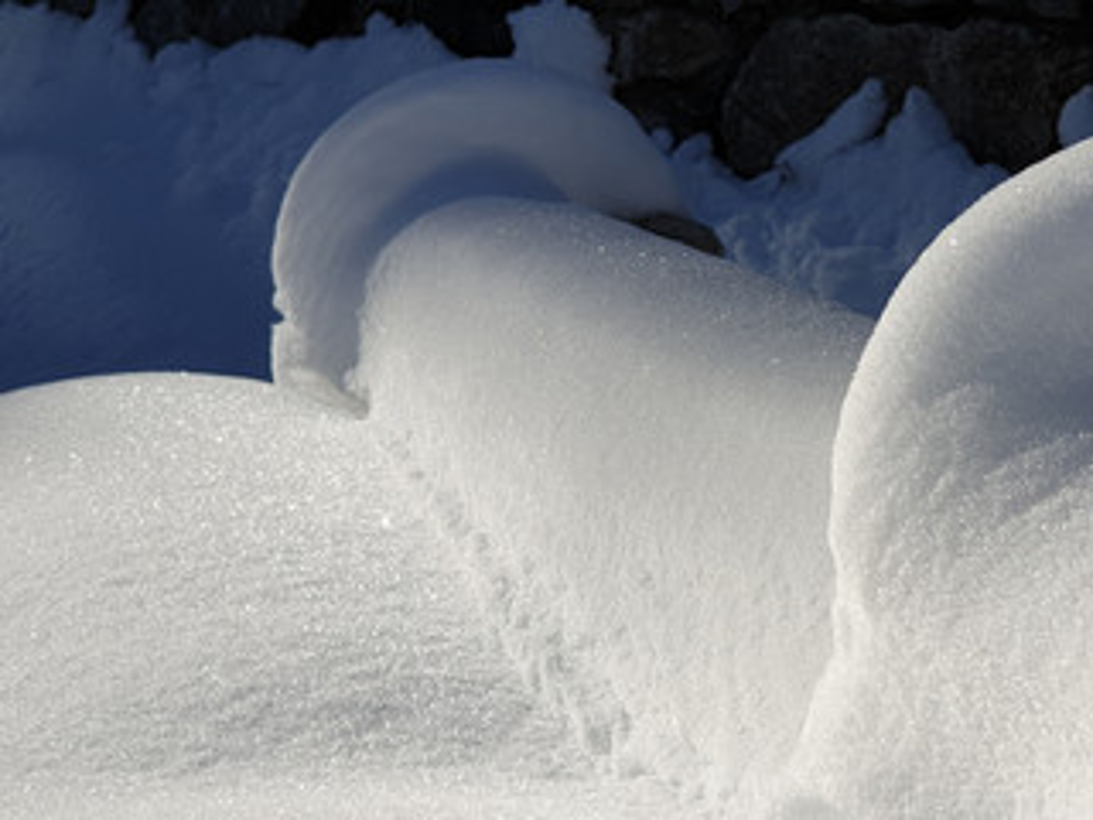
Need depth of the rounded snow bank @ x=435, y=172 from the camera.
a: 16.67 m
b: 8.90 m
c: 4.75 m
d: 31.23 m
c
